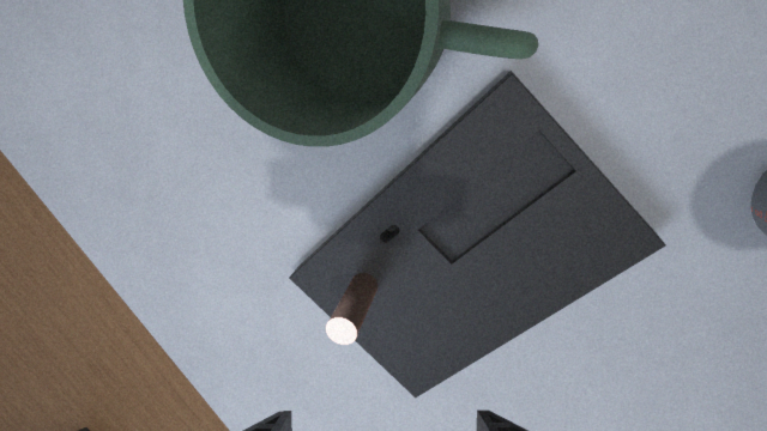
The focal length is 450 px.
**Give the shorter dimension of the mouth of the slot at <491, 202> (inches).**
1.1

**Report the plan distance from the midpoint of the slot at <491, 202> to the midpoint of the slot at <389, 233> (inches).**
2.3

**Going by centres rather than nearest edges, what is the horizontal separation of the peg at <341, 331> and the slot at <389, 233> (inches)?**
1.5

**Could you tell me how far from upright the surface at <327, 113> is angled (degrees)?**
2

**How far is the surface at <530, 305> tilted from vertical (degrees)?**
90

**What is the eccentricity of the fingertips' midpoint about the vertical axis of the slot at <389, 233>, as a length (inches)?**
1.3

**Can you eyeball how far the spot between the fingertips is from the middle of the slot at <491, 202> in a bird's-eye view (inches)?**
1.0

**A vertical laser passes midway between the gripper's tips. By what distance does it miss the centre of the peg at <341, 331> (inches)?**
2.7

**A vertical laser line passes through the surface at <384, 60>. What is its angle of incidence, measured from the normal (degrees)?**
0

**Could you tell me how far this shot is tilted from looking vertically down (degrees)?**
26

